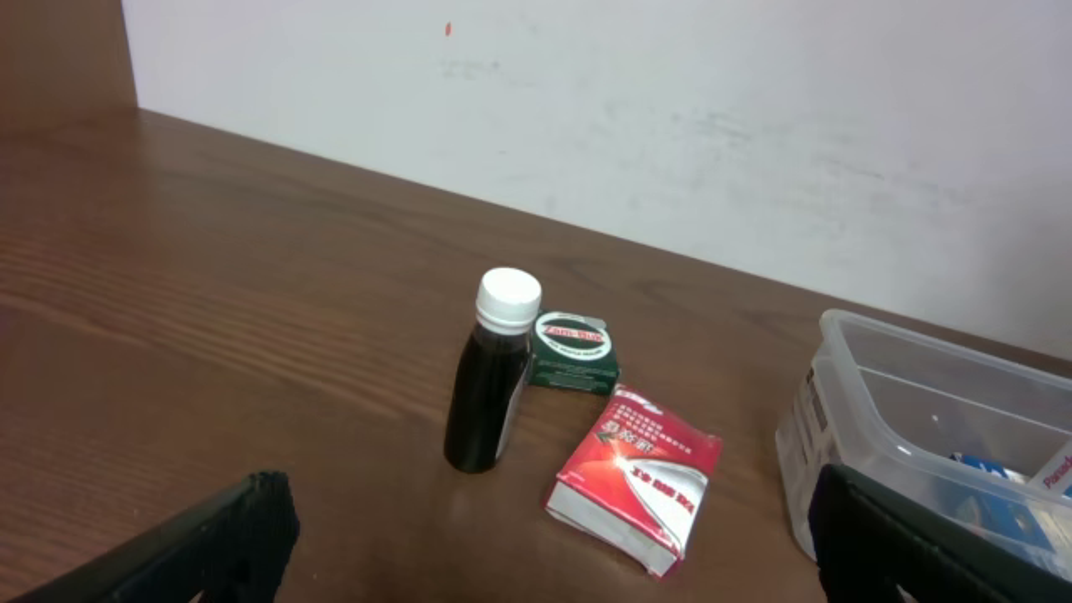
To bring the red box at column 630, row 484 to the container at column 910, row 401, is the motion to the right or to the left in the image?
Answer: right
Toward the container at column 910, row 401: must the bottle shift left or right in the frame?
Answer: right
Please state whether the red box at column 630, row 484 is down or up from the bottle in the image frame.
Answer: down
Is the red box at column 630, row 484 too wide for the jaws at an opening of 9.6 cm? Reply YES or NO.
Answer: NO
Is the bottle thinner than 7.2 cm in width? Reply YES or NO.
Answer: YES
